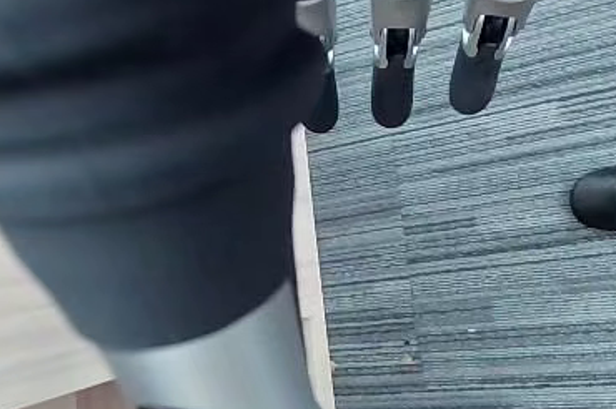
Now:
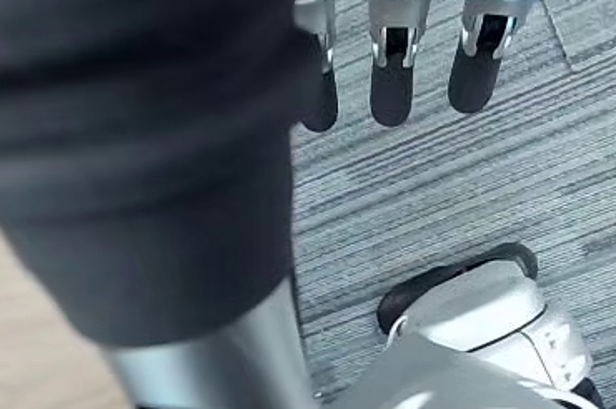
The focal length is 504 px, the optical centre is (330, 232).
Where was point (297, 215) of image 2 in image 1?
[494, 141]
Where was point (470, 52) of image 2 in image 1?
on the gripper
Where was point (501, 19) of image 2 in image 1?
on the gripper
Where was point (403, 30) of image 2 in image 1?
on the gripper
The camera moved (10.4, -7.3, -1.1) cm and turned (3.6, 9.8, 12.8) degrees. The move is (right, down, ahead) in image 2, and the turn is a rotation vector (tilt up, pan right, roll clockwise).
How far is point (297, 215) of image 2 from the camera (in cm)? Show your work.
Same point in image 1: (494, 141)
Lens distortion: small
With the camera's turn undone = (494, 141) rotated by (-3.6, -9.8, -12.8) degrees = (383, 153)
Disparity in x = 383 − 297 = 86 px
Pixels from centre = 383 − 330 = 53 px
Depth = (focal length × move right − pixels from centre × move ahead) / disparity = (504 × 10.4 − 53 × (-1.1)) / 86 = (5241.6 − (-58.3)) / 86 = 5299.9 / 86 = 61.6 cm
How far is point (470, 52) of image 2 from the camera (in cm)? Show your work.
Same point in image 1: it moves with the camera, so can't triangulate
Estimated depth ≈ 16.1 cm
